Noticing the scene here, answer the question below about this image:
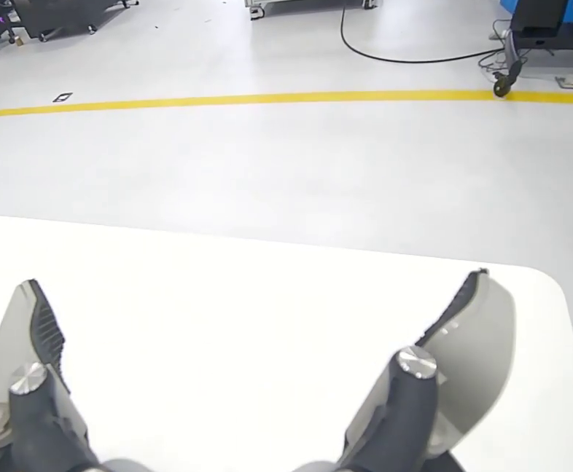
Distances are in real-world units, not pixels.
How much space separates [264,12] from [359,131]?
160.8 centimetres

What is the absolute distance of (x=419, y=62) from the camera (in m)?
1.983

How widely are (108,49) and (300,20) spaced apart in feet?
4.724

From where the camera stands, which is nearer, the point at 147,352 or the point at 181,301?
the point at 147,352

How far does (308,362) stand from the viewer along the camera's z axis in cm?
32.9

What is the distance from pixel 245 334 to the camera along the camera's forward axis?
350mm

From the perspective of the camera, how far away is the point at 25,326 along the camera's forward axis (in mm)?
83

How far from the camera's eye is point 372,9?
2589 mm

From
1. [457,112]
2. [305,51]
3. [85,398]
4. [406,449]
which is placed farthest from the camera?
[305,51]

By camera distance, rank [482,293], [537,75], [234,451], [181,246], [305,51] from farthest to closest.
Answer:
[305,51] > [537,75] > [181,246] > [234,451] > [482,293]

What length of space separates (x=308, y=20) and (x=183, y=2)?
1314 mm

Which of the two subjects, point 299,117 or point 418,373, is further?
point 299,117

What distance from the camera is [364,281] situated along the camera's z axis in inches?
14.98

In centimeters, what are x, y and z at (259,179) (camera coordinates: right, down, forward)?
(-11.8, -22.8, 141.4)

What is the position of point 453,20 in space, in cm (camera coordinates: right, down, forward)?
(103.8, -135.7, 232.5)

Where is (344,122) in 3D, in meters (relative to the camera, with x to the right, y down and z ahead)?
(0.250, -0.519, 1.650)

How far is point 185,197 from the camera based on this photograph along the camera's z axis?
1.372 meters

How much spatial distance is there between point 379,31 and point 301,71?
67.7cm

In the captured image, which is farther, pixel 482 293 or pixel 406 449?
pixel 482 293

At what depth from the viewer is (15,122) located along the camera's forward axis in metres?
1.910

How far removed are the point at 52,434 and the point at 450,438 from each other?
8.6 cm

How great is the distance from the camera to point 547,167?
136.4 cm

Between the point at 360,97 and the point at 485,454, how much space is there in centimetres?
174.9
